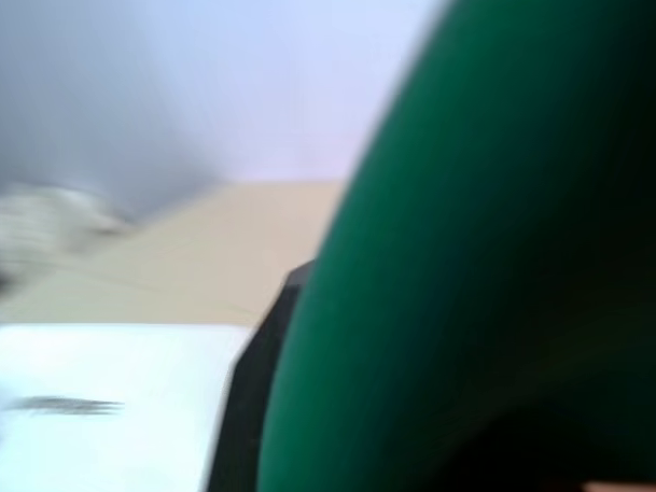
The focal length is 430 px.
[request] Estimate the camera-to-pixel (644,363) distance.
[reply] Approximately 6 cm
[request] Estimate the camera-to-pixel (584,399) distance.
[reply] Approximately 6 cm
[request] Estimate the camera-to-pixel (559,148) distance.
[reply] Approximately 4 cm
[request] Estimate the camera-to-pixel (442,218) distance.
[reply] Approximately 4 cm
